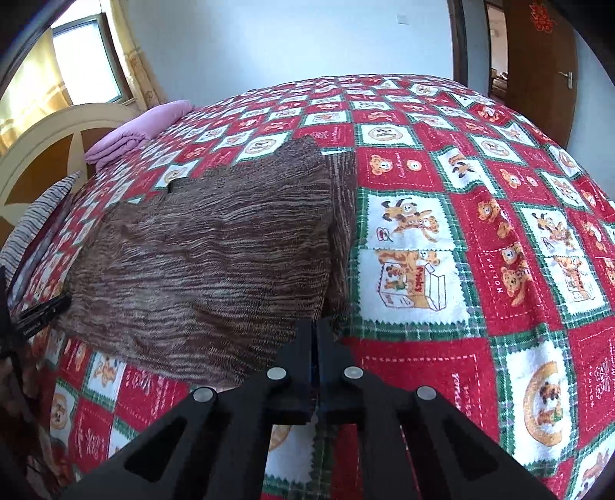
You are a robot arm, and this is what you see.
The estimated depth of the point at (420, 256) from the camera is 15.7cm.
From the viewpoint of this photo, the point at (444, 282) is 14.0cm away.
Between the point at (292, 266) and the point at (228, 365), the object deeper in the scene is the point at (292, 266).
